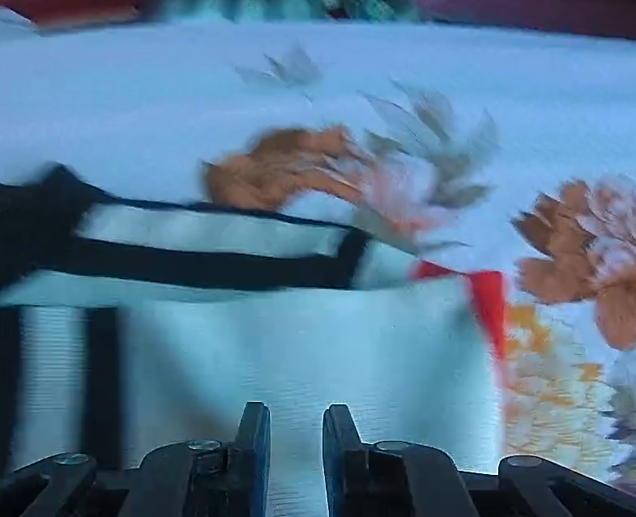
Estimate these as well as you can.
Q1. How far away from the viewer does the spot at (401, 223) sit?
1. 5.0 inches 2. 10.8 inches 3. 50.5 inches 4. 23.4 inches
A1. 2. 10.8 inches

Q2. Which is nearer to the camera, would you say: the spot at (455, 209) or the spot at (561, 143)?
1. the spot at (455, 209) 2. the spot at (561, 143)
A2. 1. the spot at (455, 209)

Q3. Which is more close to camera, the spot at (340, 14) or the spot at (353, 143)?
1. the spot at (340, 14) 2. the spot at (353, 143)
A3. 2. the spot at (353, 143)

